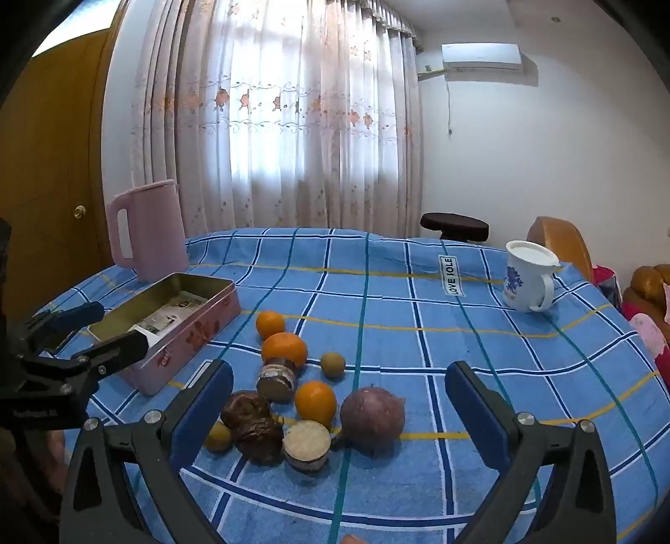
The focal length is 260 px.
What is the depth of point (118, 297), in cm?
38.6
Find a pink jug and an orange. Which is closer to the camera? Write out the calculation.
Pink jug: pixel (152, 206), depth ~ 41.3 cm
Orange: pixel (271, 324), depth ~ 29.2 cm
Compare the depths: 29.2 < 41.3
Closer: orange
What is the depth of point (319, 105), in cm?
122.7
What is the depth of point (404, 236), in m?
2.37
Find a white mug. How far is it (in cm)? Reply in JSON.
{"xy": [531, 263], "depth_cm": 30.4}
